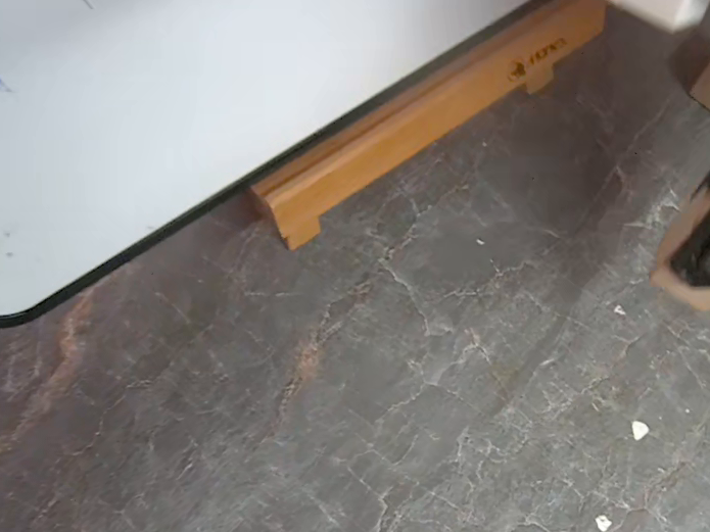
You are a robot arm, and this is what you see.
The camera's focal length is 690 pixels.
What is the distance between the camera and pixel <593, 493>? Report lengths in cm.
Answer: 31.3 cm
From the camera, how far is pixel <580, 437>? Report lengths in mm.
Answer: 324 mm
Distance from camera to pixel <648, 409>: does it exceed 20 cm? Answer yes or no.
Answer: yes
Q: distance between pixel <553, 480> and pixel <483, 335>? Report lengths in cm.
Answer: 7.6 cm
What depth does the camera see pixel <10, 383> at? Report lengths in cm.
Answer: 33.3 cm
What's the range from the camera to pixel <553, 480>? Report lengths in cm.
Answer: 31.6 cm
